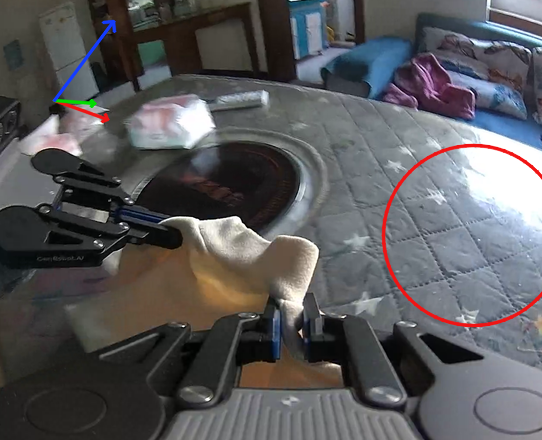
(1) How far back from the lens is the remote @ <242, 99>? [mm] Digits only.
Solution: 598
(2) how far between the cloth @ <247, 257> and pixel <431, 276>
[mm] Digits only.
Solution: 179
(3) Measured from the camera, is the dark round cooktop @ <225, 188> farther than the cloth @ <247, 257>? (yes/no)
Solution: Yes.
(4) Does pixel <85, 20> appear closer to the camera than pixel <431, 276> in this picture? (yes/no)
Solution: No.
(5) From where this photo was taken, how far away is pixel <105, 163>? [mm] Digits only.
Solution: 532
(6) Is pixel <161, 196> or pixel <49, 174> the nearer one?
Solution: pixel <49, 174>
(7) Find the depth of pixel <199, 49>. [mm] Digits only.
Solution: 2563
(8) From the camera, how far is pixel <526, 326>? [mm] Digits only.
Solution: 198
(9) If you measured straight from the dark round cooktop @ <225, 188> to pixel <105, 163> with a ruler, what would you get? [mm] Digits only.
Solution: 286
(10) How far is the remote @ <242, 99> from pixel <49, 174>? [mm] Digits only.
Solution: 450
